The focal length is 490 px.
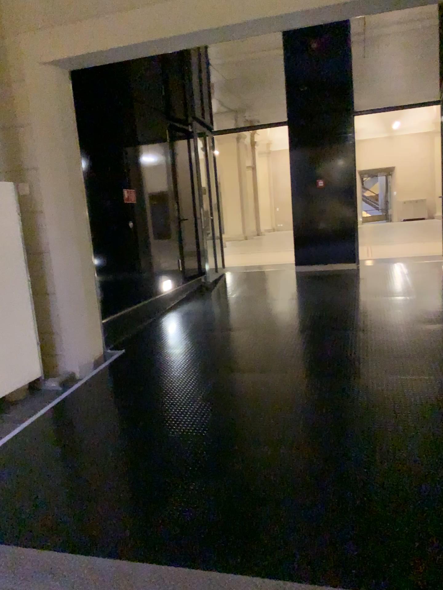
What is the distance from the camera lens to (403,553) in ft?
6.63

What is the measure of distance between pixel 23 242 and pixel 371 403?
3.29 m

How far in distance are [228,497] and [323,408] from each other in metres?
1.13

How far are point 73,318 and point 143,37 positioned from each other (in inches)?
105

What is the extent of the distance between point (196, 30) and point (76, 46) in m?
1.11

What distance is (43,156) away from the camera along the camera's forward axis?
14.9 feet

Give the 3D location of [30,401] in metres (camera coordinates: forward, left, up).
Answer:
(4.08, 1.58, -0.94)

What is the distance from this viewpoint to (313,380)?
376cm

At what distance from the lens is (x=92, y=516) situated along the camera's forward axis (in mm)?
2488

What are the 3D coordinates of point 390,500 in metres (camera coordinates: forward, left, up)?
(2.37, -0.82, -1.02)

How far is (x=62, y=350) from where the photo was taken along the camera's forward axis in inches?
189

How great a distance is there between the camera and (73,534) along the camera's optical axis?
7.82ft

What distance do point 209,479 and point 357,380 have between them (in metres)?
1.50

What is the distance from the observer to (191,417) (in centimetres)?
344

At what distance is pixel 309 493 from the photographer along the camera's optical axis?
2.50 metres

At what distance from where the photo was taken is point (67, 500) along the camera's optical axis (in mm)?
2639

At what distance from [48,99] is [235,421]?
3.36 meters

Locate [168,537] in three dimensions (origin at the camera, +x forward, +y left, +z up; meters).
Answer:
(2.27, 0.24, -1.15)
